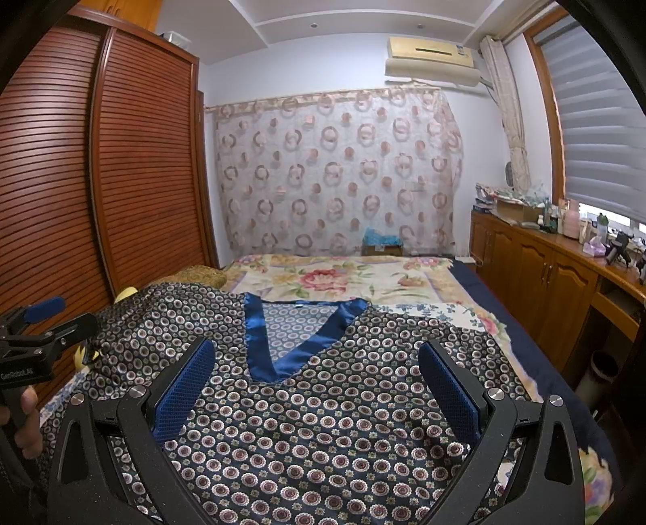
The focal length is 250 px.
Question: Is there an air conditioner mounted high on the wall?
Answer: Yes, there is.

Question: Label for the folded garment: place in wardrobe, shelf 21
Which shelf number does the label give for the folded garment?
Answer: The label says the folded garment goes on shelf 21.

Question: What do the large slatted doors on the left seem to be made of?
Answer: Wood

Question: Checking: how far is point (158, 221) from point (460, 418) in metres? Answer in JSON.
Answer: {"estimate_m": 1.234}

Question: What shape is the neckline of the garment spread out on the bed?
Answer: The neckline is V-shaped.

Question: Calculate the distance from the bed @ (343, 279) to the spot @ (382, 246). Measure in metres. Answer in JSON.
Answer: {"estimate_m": 0.819}

